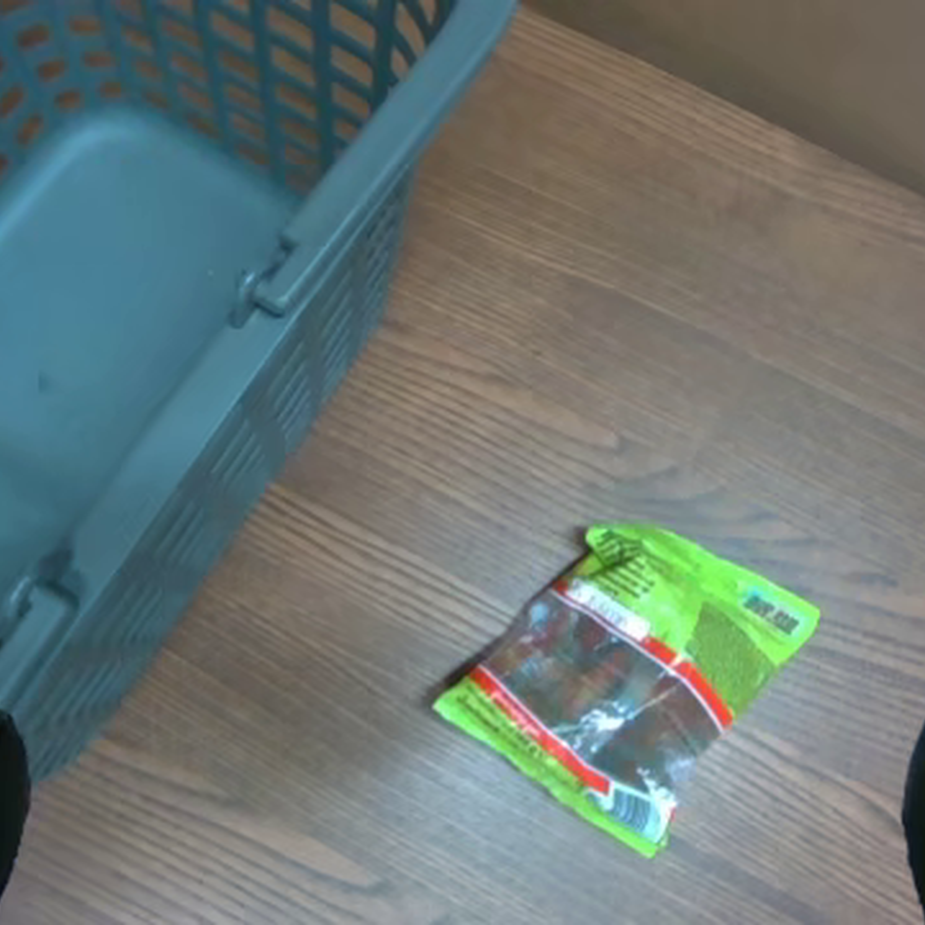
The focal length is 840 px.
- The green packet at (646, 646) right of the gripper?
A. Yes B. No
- A
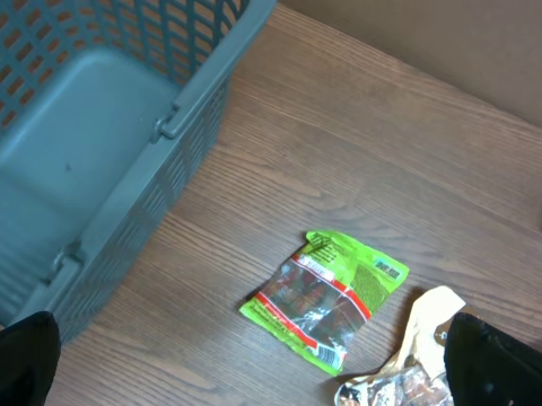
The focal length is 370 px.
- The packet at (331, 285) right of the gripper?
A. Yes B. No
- A
